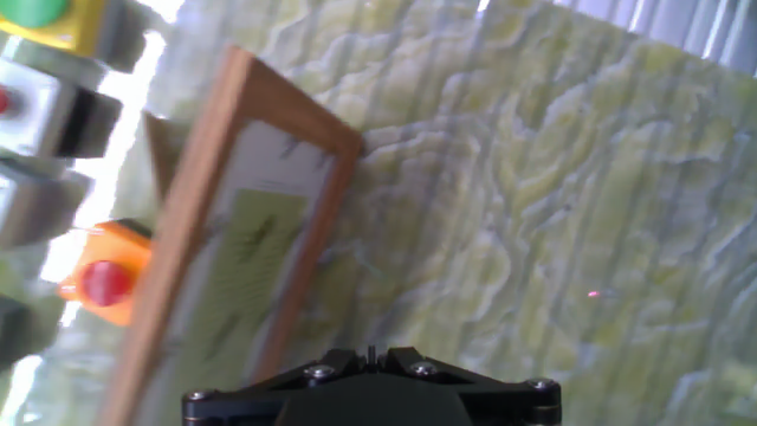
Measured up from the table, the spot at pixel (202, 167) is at 10.4 in.
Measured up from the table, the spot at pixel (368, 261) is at 0.0 in.
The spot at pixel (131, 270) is 2.9 in above the table.
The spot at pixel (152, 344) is 10.2 in above the table.
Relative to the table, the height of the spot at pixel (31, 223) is 1.7 in.
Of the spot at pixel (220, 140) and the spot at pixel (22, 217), the spot at pixel (220, 140) is higher.
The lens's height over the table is 21.2 in.
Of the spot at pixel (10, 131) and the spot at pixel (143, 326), the spot at pixel (143, 326) is higher.
